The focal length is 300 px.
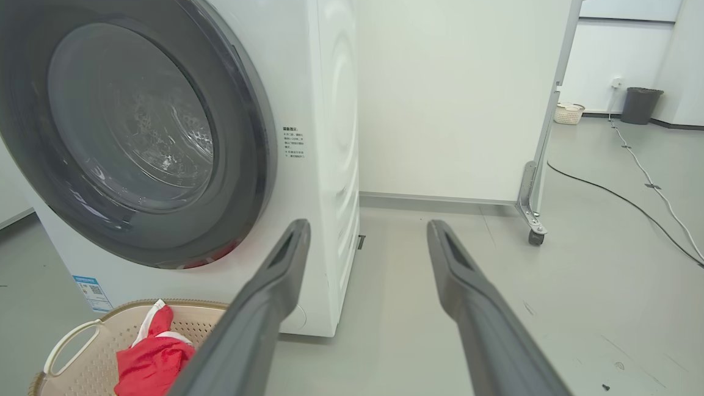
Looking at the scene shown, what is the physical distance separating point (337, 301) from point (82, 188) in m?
0.49

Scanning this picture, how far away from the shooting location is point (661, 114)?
2.56 metres

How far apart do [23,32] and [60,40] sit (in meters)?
0.04

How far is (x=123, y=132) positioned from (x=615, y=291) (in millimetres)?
1135

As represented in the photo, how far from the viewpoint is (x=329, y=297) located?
22.34 inches

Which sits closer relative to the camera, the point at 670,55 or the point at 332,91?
the point at 332,91

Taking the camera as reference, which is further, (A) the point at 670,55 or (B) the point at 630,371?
(A) the point at 670,55

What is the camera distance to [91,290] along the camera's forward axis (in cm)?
66.3

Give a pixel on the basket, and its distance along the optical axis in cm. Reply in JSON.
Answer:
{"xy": [81, 360], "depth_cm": 48.0}

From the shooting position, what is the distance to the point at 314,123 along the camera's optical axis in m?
0.42

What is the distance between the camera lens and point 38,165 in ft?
1.47

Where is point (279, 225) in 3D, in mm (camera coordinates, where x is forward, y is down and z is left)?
(502, 46, 123)

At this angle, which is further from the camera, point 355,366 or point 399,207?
point 399,207

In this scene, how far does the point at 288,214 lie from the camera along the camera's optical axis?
489 mm

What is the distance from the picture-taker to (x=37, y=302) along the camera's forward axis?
2.578 feet

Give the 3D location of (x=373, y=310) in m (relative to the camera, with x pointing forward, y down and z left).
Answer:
(0.722, 0.271, -0.050)

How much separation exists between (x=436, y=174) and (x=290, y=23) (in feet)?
2.35

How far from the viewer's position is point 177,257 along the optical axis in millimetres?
499
